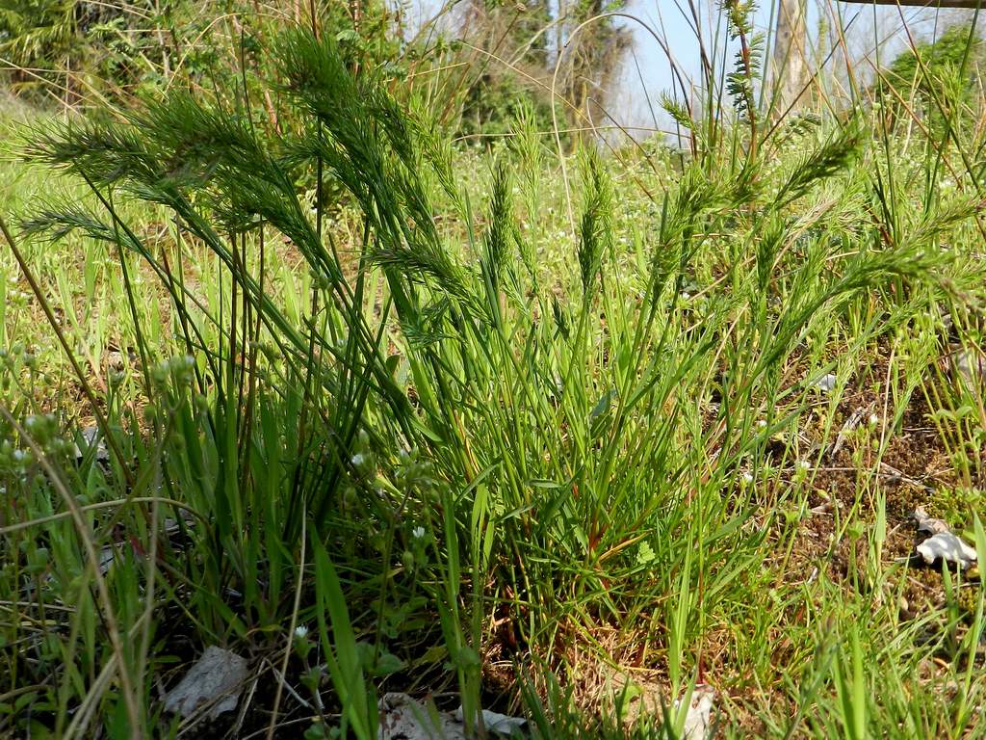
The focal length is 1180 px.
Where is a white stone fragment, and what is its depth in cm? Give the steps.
Location: (209, 684)
Opposite edges: (169, 711), (246, 659)
Size in the image = √((246 − 169)² + (711 − 659)²) = 93 px
Actual size ≈ 4.0 cm
Depth = focal length × actual size ÷ size in the image = 1180 × 4.0 ÷ 93 = 50.8 cm
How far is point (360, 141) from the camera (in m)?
0.48
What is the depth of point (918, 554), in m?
0.61
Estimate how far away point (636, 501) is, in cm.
54.2
